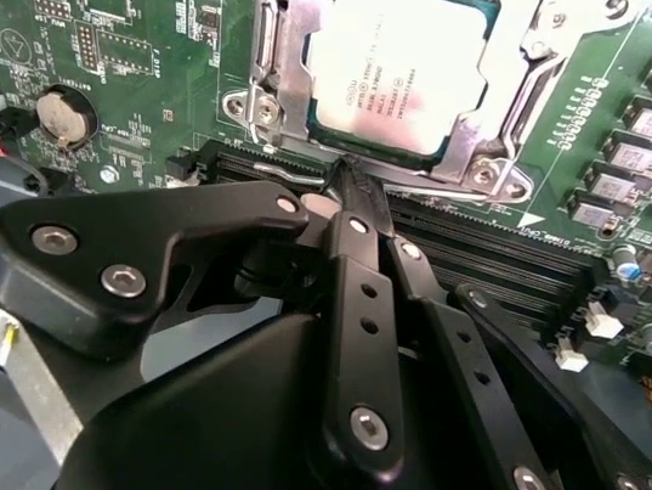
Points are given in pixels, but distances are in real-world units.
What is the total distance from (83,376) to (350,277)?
5.0 centimetres

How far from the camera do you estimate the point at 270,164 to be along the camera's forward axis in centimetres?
16.7

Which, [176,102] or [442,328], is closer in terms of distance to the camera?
[442,328]

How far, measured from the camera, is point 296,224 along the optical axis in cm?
11.6

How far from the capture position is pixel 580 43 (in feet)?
0.40

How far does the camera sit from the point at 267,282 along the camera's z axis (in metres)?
0.12

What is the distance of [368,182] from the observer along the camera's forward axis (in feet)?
0.51

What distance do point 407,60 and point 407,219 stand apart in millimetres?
57

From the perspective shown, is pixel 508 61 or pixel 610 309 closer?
pixel 508 61

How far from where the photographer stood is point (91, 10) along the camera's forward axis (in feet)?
0.49

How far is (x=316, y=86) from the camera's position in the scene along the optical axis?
0.14 m

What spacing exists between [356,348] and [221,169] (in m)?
0.11

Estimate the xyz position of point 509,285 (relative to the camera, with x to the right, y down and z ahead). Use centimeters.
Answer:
(6.6, 1.4, 17.4)

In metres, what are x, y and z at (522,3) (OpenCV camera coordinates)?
(0.048, -0.058, 0.113)

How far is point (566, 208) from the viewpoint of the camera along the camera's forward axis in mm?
152

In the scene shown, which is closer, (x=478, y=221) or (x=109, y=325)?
(x=109, y=325)

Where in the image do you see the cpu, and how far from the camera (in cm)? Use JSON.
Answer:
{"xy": [400, 62], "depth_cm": 12.8}

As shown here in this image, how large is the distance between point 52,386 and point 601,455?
0.295 feet
